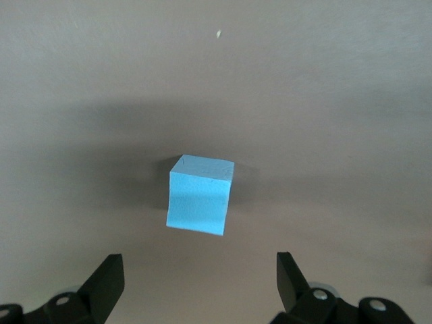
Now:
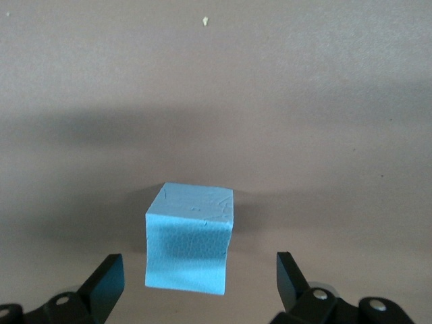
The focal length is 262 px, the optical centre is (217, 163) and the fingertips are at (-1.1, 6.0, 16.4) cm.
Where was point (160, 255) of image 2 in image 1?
[178, 202]
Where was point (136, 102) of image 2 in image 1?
[161, 93]
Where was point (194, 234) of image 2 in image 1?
[204, 188]
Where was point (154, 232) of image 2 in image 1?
[175, 185]
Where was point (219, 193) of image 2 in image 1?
[223, 163]
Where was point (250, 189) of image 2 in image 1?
[248, 163]
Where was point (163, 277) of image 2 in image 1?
[179, 219]
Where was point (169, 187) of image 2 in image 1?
[186, 158]
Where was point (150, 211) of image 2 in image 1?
[172, 170]
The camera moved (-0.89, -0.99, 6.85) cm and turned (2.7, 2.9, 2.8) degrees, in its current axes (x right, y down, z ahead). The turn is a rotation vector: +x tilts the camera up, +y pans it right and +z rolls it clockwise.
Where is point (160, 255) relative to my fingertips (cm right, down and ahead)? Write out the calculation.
Same point in image 1: (178, 202)
Lens distortion: small
Corrected for the turn = (178, 202) rotated by (-2.7, -2.9, -2.8) degrees = (166, 217)
Parallax in y = 217 - 255 = -38 px
Pixels from centre = 217 - 163 = 54 px
Depth = (focal length * move down - pixels from centre * move ahead) / parallax = (262 * (-0.99) - 54 * 6.85) / (-38) = (-259.38 - 369.9) / (-38) = -629.28 / (-38) = 16.6 cm
Right of the camera = (x - centre x) * depth / focal length = (160 - 217) * 16.6 / 262 = -3.6 cm
Down from the camera = (y - centre y) * depth / focal length = (255 - 163) * 16.6 / 262 = 5.8 cm
From the fingertips = (right, down, depth) - fingertips = (-3.6, 5.8, 16.6) - (-1.1, 6.0, 16.4) = (-2.5, -0.2, 0.2) cm
Would the fingertips close on that exact spot? maybe
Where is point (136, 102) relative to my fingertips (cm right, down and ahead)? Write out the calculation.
Same point in image 1: (161, 93)
Lens distortion: small
Corrected for the turn = (161, 93) rotated by (-2.7, -2.9, -2.8) degrees = (145, 108)
Parallax in x = 145 - 136 = 9 px, too small to triangulate
Estimated depth ≈ 20.9 cm
Right of the camera = (x - centre x) * depth / focal length = (136 - 217) * 20.9 / 262 = -6.5 cm
Down from the camera = (y - centre y) * depth / focal length = (102 - 163) * 20.9 / 262 = -4.9 cm
From the fingertips = (right, down, depth) - fingertips = (-6.5, -4.9, 20.9) - (-1.1, 6.0, 16.4) = (-5.4, -10.9, 4.5) cm
Would the fingertips close on that exact spot? no
